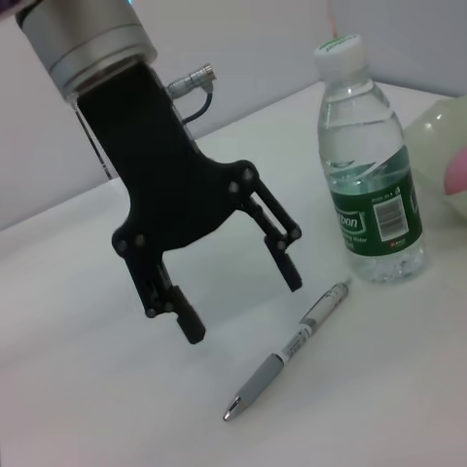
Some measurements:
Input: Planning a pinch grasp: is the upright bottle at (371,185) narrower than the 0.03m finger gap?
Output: no
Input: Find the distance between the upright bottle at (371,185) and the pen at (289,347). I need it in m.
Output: 0.126
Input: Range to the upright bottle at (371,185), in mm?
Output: 406
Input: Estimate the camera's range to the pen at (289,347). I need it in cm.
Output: 41.1
